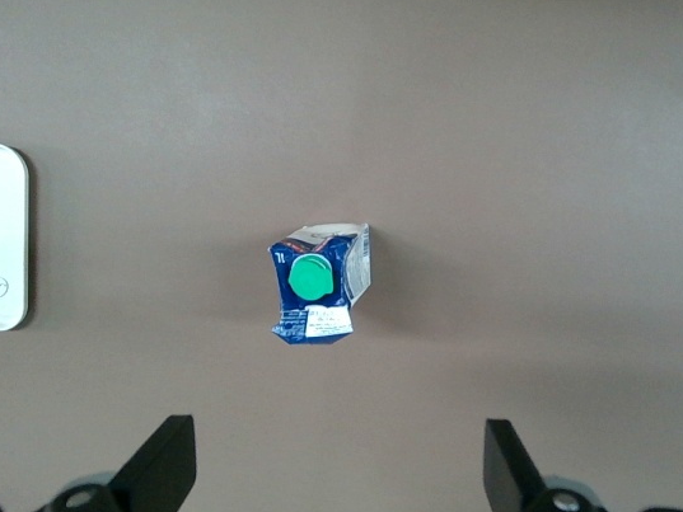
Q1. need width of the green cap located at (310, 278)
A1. 3.3 centimeters.

